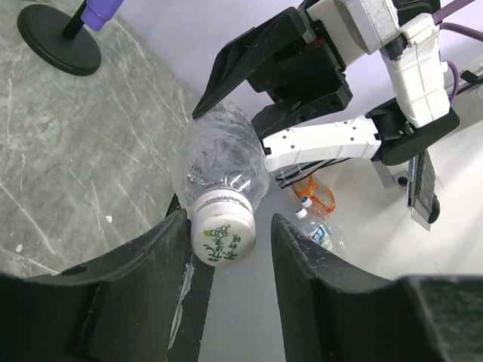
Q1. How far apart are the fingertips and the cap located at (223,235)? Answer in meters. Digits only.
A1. 0.019

